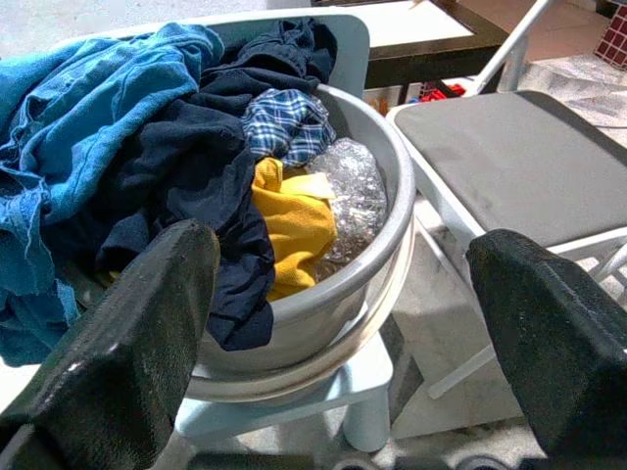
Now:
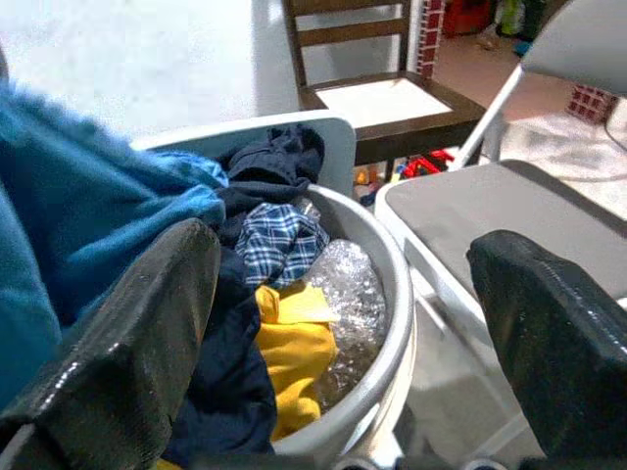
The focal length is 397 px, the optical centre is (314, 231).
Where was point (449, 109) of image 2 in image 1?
[470, 33]
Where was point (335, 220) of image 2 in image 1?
[343, 121]
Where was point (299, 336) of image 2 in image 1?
[299, 207]
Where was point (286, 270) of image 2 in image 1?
[290, 153]
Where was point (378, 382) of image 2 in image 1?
[374, 258]
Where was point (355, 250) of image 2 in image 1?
[360, 148]
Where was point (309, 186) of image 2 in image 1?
[318, 85]
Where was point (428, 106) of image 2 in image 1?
[449, 29]
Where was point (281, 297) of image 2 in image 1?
[284, 173]
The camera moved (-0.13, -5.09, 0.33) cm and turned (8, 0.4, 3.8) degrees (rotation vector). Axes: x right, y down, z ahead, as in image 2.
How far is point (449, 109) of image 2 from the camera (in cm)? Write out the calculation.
Match in image 1: (470, 33)
Lens distortion: small
With the camera's turn undone = (470, 33) rotated by (-8, -0.4, -3.8) degrees = (447, 89)
Shift in y = 89 - 109 = -20 px
Pixels from centre = 89 - 231 = -142 px
Depth = (focal length · move down - pixels from centre · move ahead) / shift = (397 · (-5.09) - (-142) · 0.33) / (-20) = (-2020.73 - (-46.86)) / (-20) = -1973.87 / (-20) = 98.7 cm
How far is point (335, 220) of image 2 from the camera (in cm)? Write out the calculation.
Match in image 1: (343, 121)
Lens distortion: small
With the camera's turn undone = (343, 121) rotated by (-8, -0.4, -3.8) degrees = (334, 177)
Shift in y = 177 - 220 = -43 px
Pixels from centre = 177 - 231 = -54 px
Depth = (focal length · move down - pixels from centre · move ahead) / shift = (397 · (-5.09) - (-54) · 0.33) / (-43) = (-2020.73 - (-17.82)) / (-43) = -2002.91 / (-43) = 46.6 cm
